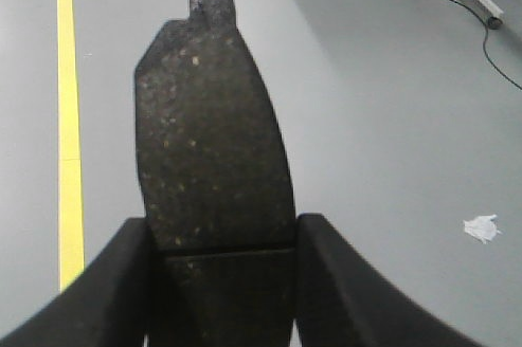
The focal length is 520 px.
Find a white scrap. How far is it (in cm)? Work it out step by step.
Pixel: (482, 227)
Edges: (478, 216), (485, 243)
Size in the image = √((485 − 478)² + (243 − 216)²) = 28 px
True size ≈ 8.1 cm
Distance = focal length × true size / size in the image = 520 × 8.1 / 28 = 150.4 cm
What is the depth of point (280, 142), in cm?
11.9
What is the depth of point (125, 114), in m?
1.590
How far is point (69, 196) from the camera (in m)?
1.337
